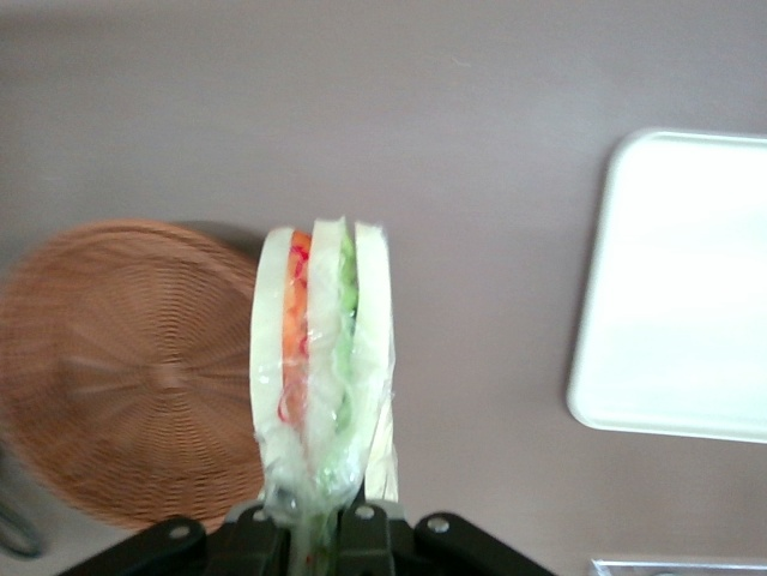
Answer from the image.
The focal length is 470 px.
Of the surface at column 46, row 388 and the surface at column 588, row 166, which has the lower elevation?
The surface at column 588, row 166.
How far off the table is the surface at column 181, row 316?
1.6 centimetres.
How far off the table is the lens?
41.0 centimetres.
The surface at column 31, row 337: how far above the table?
3.4 centimetres.
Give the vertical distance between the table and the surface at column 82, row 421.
1.5 centimetres.
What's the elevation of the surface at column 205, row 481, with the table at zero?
1.9 centimetres.
